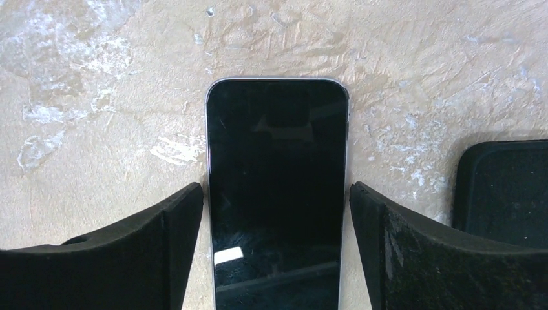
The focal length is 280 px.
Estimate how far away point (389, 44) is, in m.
0.14
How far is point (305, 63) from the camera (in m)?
0.14
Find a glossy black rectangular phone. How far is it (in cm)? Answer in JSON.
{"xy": [278, 119], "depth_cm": 14.3}
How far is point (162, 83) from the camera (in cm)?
14.2
